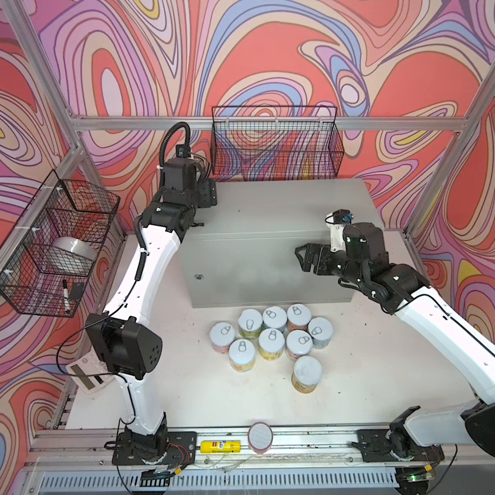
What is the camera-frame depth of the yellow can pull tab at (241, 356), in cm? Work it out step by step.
Edge pixels: (241, 338), (241, 373)
Actual span ≈ 9.5 cm
Apparent span = 373 - 338 = 35 px
Focal length ≈ 300 px
Depth = focal length × actual span / apparent span = 300 × 9.5 / 35 = 81.4 cm
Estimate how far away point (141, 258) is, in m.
0.524
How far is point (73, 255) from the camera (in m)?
0.714
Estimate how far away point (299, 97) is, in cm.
89.7
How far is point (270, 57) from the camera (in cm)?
82.0
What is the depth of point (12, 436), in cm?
69.3
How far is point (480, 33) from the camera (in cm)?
77.5
